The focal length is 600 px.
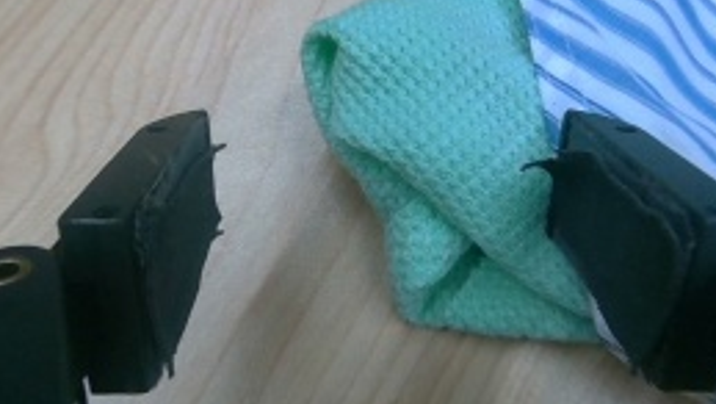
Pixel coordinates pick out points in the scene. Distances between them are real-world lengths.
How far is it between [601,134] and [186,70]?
9.6 cm

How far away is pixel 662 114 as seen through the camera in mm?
110

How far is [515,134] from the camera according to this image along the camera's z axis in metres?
0.097

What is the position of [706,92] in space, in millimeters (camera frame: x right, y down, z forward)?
(66, -21, 115)

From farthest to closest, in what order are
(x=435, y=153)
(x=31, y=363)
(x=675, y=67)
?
(x=675, y=67), (x=435, y=153), (x=31, y=363)

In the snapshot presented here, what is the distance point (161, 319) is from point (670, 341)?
62 millimetres

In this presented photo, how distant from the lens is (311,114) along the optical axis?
0.137 metres

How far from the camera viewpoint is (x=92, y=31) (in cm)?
14.6

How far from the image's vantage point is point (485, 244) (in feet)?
0.322

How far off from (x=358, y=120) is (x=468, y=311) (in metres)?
0.039

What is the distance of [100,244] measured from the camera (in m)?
0.071

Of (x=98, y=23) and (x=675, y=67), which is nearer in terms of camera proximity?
(x=675, y=67)

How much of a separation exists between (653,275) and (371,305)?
0.059m

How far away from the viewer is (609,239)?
0.271ft

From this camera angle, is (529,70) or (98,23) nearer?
(529,70)

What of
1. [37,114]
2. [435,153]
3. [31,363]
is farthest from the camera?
[37,114]

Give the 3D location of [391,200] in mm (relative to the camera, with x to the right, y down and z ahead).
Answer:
(6, 0, 103)

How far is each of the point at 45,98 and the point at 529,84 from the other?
11.1 centimetres

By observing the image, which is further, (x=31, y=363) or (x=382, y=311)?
(x=382, y=311)

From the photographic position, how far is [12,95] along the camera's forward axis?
0.140 metres

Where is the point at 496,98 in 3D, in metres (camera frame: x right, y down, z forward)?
(0.022, -0.017, 0.097)

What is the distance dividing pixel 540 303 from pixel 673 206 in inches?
1.45

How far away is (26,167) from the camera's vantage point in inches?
5.26
